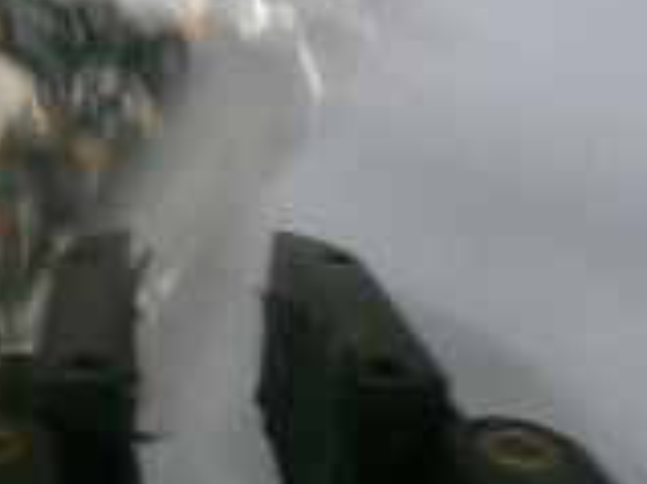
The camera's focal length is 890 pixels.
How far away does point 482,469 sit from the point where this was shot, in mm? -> approx. 73 mm
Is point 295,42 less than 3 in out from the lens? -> no
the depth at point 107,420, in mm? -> approx. 72 mm
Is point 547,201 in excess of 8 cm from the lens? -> yes
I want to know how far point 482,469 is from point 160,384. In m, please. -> approx. 0.069 m
